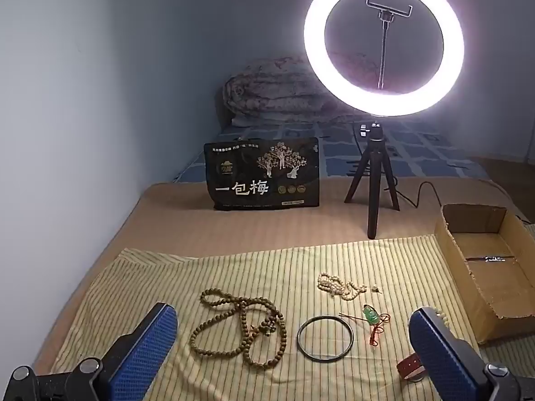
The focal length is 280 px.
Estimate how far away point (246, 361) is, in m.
0.311
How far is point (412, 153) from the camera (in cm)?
86.7
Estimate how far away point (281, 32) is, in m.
1.222
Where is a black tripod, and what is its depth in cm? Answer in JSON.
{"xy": [376, 157], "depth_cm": 47.2}
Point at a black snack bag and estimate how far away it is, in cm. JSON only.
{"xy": [247, 173], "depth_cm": 56.5}
